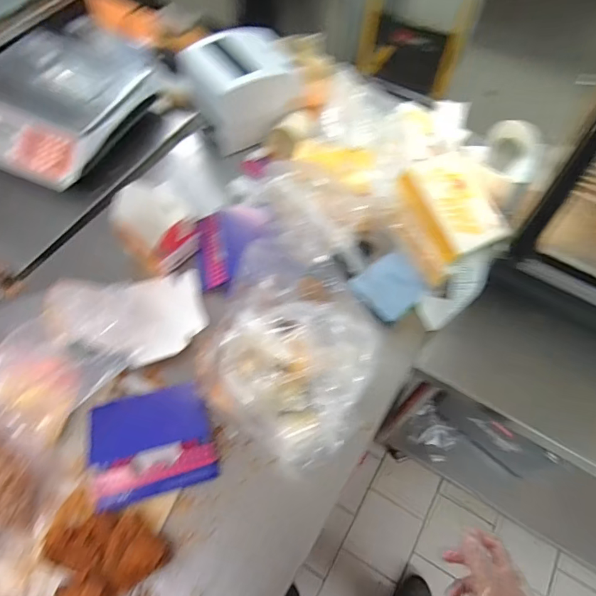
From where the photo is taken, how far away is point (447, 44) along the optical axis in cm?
205.6

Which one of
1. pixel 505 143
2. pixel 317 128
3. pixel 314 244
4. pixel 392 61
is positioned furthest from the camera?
pixel 392 61

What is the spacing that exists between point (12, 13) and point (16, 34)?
2.49 inches

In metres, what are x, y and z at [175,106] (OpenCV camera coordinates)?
(-0.305, -0.477, 1.093)

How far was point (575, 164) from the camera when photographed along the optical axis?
2.038ft

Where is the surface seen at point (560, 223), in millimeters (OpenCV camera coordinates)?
(424, -121, 688)

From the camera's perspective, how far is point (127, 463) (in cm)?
65.9

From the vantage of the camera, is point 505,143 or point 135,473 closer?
point 135,473

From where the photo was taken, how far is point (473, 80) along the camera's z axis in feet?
6.204

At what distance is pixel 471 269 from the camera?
759mm

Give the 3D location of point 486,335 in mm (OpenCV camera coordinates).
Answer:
(399, 81, 900)

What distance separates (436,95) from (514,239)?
1.719m

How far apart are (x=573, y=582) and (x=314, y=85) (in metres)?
1.628

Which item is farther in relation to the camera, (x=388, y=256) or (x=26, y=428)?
(x=388, y=256)

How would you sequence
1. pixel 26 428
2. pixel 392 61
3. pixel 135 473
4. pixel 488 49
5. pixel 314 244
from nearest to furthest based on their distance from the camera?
1. pixel 26 428
2. pixel 135 473
3. pixel 314 244
4. pixel 488 49
5. pixel 392 61

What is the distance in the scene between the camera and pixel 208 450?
676mm

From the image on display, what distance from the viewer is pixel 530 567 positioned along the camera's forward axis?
1.325 meters

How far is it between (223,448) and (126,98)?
0.774 meters

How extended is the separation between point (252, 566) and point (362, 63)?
2.407 metres

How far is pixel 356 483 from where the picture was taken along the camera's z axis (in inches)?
57.09

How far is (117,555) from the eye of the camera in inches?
22.54

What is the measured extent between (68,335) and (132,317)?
0.099 m

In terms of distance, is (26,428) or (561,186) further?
(561,186)
